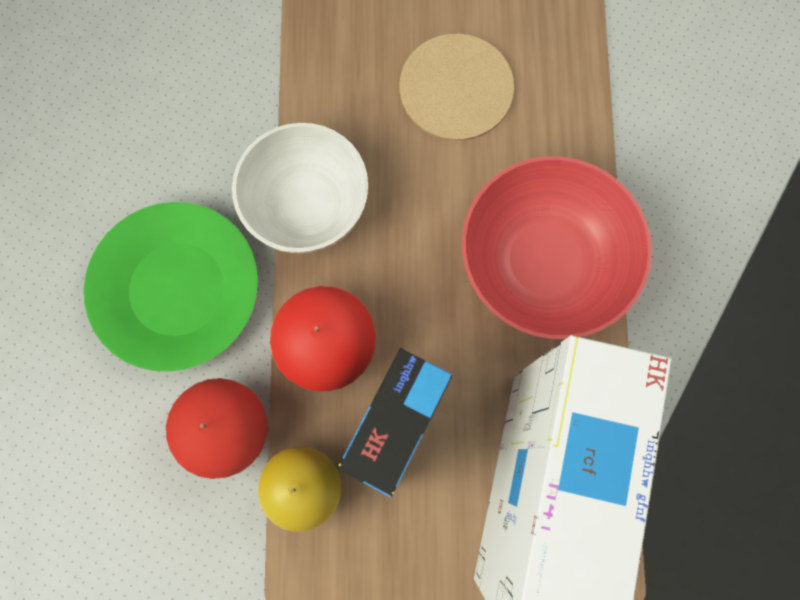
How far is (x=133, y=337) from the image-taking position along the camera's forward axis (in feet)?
1.998

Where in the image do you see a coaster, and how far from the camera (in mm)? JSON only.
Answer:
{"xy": [456, 87], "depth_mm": 658}

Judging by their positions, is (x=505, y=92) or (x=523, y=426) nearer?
(x=523, y=426)

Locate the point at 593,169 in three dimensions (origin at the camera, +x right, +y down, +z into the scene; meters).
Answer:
(0.156, -0.105, 0.597)

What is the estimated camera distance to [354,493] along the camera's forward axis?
1.938ft

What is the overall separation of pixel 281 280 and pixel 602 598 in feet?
1.199

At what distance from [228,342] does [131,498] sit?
14.7cm

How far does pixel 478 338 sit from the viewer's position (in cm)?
61.6

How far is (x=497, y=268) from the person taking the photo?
0.620 meters

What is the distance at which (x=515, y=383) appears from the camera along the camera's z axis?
591 millimetres

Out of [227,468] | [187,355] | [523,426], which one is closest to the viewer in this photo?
[523,426]

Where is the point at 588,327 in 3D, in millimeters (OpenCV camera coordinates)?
(147, 22, 578)

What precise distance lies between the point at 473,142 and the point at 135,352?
338 millimetres

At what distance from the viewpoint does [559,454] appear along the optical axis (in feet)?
1.271

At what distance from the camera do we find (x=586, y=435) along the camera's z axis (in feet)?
1.277

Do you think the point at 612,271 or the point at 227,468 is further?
the point at 612,271

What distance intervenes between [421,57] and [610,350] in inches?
14.70

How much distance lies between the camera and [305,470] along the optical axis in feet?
1.775
